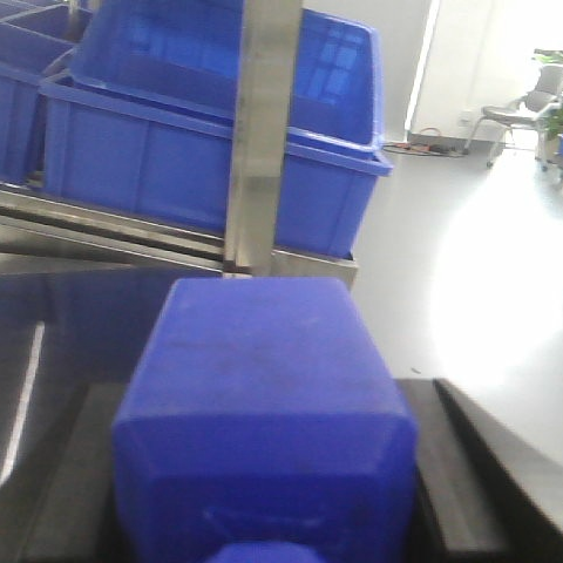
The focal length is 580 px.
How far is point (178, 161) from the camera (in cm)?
77.6
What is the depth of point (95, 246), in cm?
75.9
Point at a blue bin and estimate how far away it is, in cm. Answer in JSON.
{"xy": [265, 425], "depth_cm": 7.4}
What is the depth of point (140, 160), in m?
0.775
